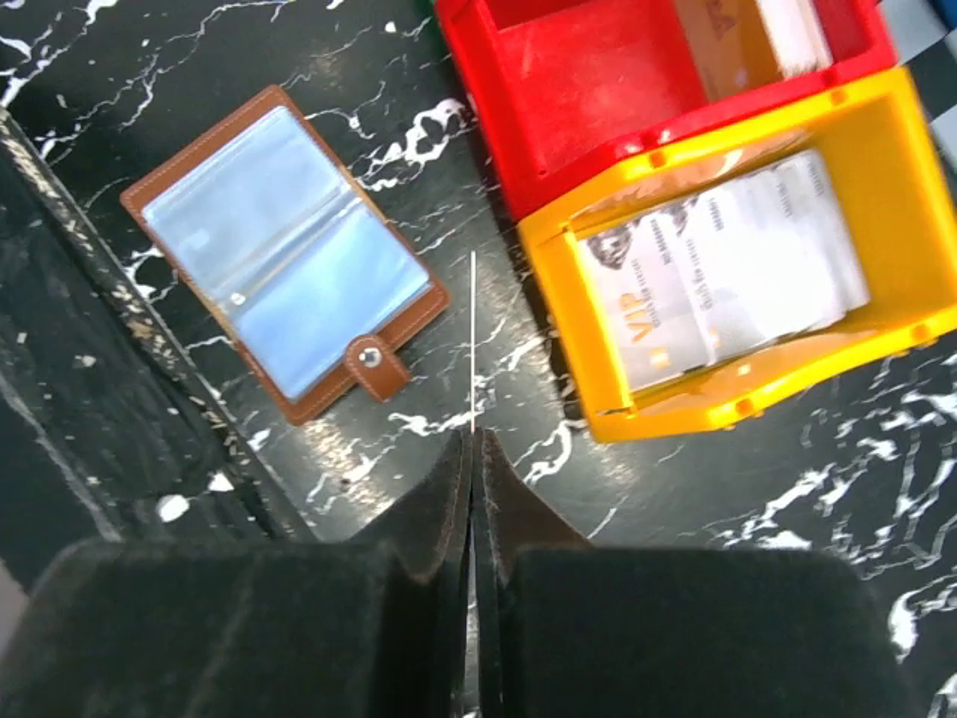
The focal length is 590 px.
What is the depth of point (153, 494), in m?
0.31
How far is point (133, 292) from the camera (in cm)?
31.6
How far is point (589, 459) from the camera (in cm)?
32.7
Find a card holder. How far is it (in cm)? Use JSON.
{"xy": [317, 290], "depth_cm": 30.2}
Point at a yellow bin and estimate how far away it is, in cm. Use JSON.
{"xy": [865, 126], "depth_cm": 28.0}
